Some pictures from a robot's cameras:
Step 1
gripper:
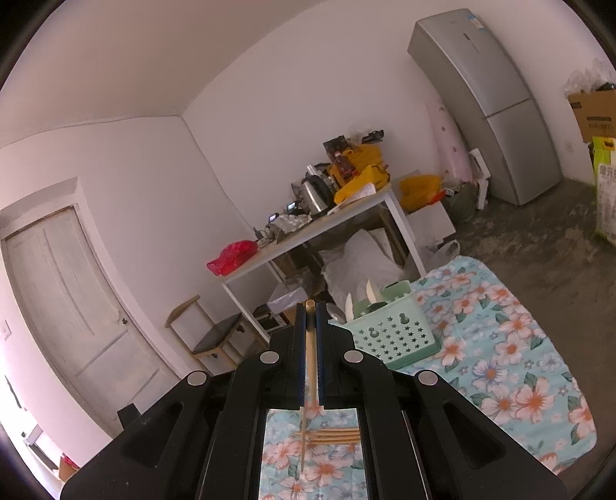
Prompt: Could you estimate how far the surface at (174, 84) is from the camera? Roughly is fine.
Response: 6 ft

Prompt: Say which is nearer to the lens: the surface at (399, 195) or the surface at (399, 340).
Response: the surface at (399, 340)

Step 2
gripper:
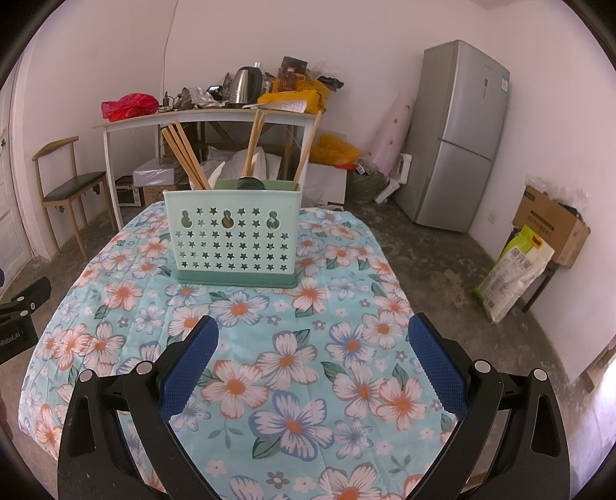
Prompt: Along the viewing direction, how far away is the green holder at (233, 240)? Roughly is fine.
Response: 1 ft

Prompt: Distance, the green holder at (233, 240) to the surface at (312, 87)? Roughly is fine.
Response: 5 ft

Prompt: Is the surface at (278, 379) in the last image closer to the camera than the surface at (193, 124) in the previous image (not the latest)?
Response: yes

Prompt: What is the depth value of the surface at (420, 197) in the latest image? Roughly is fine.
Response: 6 ft

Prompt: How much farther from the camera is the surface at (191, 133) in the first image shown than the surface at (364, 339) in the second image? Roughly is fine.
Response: 7 ft

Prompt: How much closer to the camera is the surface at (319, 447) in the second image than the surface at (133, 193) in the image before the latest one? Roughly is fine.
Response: 5 ft

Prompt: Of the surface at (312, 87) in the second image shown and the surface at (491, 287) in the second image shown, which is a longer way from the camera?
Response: the surface at (312, 87) in the second image shown

